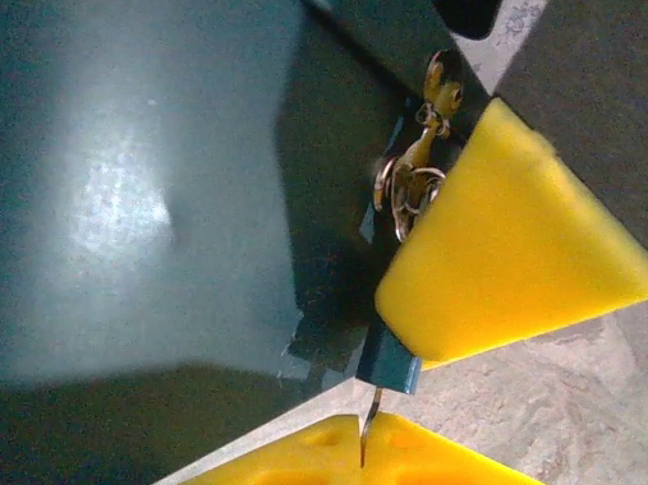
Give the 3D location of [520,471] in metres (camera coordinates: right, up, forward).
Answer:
(0.109, -0.128, 0.268)

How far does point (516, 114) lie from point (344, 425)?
0.183ft

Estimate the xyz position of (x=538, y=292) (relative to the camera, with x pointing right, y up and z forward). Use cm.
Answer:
(3.1, -0.7, 6.9)

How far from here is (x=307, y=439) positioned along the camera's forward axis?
79 mm

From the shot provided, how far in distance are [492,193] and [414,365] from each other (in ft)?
0.105

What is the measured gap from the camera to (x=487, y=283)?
0.072 m

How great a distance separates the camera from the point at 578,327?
0.422 meters

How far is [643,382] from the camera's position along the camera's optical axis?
17.02 inches

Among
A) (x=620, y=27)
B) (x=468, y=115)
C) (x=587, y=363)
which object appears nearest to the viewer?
(x=620, y=27)

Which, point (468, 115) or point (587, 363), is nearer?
point (468, 115)

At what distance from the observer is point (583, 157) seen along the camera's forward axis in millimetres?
66

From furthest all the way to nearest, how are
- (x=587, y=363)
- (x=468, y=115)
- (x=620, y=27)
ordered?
(x=587, y=363)
(x=468, y=115)
(x=620, y=27)

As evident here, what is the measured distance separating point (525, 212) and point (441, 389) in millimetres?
222

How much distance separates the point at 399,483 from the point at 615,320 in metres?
0.502

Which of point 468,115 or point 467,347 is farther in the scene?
point 468,115

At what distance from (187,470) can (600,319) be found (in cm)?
42.5

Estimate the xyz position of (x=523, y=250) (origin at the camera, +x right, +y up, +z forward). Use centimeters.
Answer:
(2.8, -0.1, 6.9)

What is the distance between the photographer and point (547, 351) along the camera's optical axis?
14.29 inches

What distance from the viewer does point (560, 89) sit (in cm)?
6.7

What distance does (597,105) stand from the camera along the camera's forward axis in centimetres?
6.5

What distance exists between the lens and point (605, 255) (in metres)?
0.064
